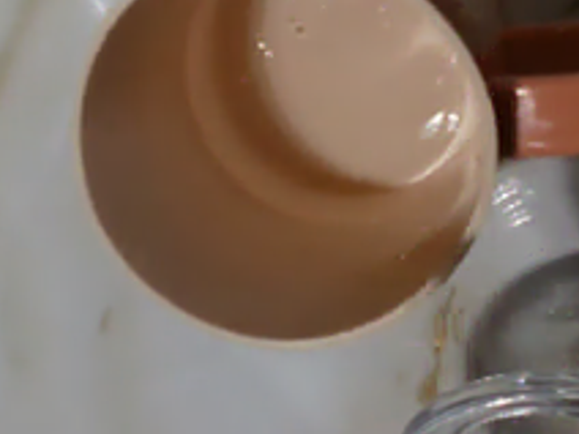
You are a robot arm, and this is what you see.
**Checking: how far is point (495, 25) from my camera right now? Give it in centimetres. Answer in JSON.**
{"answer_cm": 30.4}

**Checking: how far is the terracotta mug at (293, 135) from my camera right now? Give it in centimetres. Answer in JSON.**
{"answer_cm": 33.4}

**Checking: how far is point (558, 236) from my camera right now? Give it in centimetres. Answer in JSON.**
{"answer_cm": 34.0}

